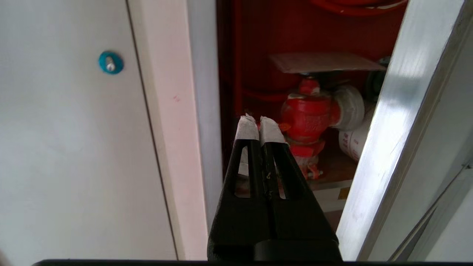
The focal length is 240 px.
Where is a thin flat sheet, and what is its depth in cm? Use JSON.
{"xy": [325, 62], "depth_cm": 47.4}
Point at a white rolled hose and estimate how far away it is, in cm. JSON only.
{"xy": [354, 139], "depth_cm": 55.8}
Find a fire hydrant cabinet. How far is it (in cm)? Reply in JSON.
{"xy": [258, 44], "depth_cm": 52.3}
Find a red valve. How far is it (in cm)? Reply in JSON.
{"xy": [306, 114], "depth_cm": 49.7}
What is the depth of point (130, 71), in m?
0.552
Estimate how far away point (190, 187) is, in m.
0.675
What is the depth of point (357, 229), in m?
0.185
